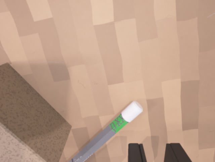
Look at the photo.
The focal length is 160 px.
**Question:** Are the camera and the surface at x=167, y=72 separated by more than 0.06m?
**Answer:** yep

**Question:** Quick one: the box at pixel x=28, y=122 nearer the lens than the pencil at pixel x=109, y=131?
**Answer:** yep

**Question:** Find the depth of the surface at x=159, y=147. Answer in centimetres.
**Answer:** 14cm.

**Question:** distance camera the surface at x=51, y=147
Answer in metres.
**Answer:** It's 0.10m away.

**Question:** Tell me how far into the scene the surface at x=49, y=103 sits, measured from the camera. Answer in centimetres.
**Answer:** The camera is 12cm from the surface at x=49, y=103.

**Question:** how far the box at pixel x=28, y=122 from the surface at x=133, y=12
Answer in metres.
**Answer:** Somewhere around 0.09m.

